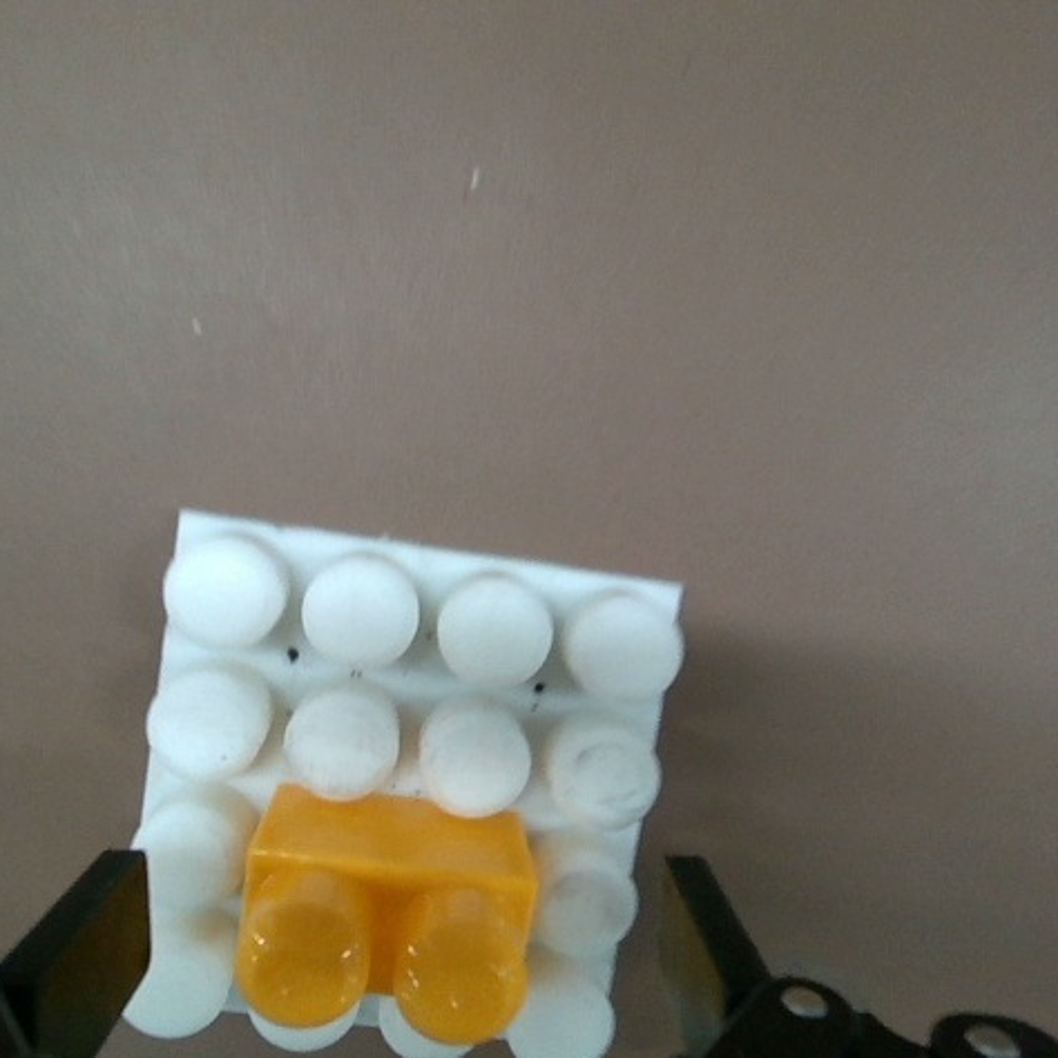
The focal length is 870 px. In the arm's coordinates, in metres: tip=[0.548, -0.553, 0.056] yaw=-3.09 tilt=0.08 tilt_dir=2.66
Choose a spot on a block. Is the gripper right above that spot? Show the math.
Block: pixel (402, 735)
Going straight down, the gripper lands at: (406, 770)
Offset right in the image: about -0.001 m
Offset up in the image: about 0.008 m
Image right, in the arm's axes = (cos(yaw), sin(yaw)) = (cos(-3.09), sin(-3.09)) = (-0.999, -0.052)
Image up, in the arm's axes = (-sin(yaw), cos(yaw)) = (0.052, -0.999)
Move = offset right * image right + offset up * image up = -0.001 * (-0.999, -0.052) + 0.008 * (0.052, -0.999) = (0.001, -0.008) m
Goal = tip + move = (0.548, -0.553) + (0.001, -0.008) = (0.549, -0.561) m
Distance to move = sqrt(0.001^2 + (-0.008)^2) = 0.008 m
Lined up (within 0.02 m)? 0.008 < 0.02, so yes
